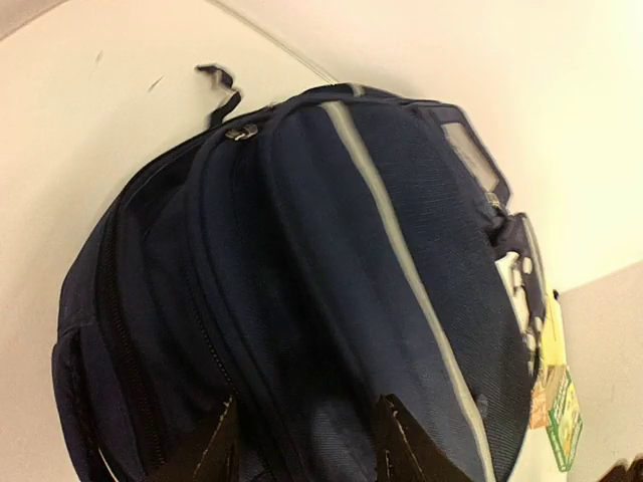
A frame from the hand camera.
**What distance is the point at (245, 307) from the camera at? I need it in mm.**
around 103 millimeters

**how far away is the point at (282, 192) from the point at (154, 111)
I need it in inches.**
around 8.5 inches

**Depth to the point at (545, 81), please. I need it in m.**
around 0.387 meters

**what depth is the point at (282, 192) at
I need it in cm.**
around 11.3 centimeters

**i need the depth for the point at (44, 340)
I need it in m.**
around 0.153 meters

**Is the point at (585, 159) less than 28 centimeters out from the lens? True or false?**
false

